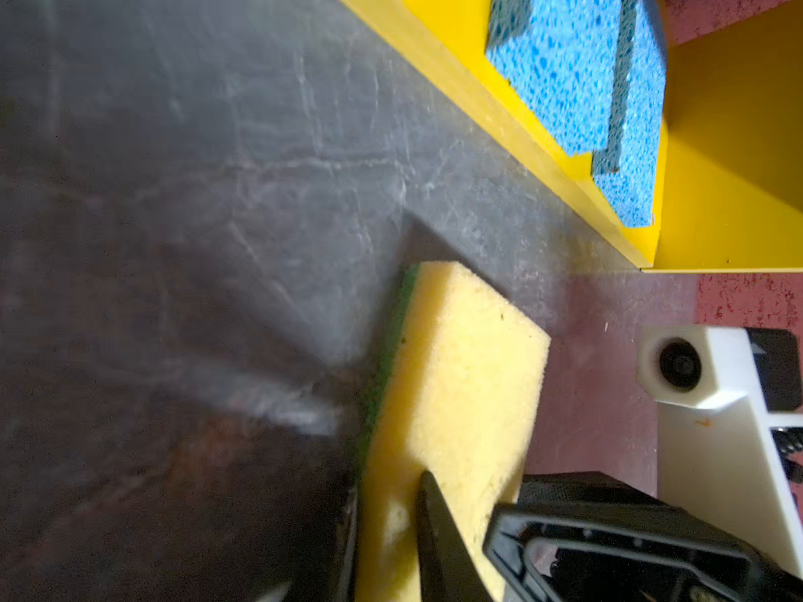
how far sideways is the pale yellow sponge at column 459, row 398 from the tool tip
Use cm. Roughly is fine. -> 2 centimeters to the right
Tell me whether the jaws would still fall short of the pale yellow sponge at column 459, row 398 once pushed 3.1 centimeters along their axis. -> no
